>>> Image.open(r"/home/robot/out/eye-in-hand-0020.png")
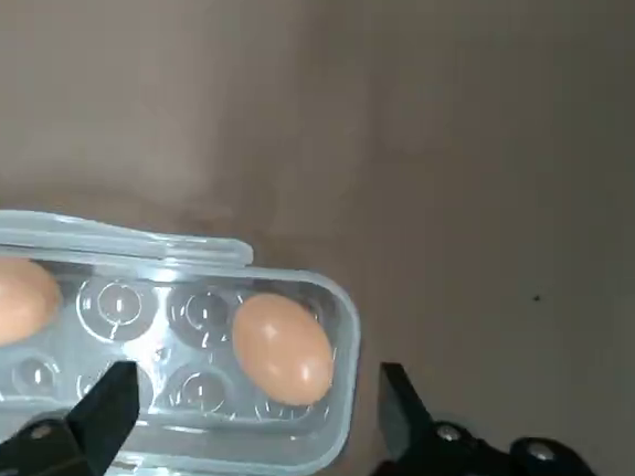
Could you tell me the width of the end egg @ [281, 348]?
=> About 0.04 meters across.
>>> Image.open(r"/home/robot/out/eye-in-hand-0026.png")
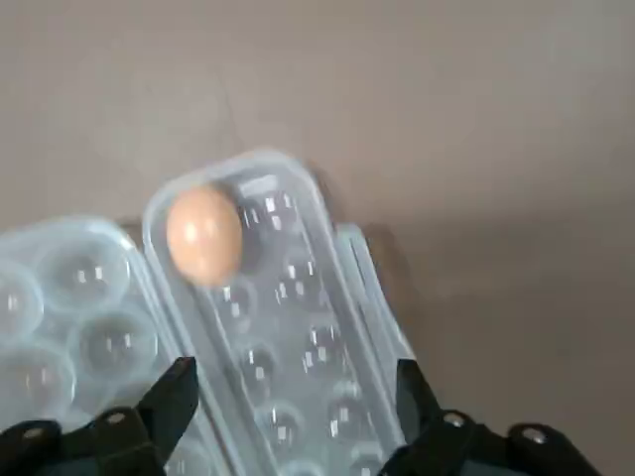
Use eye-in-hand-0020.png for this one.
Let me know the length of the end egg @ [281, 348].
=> Maybe 0.06 meters.
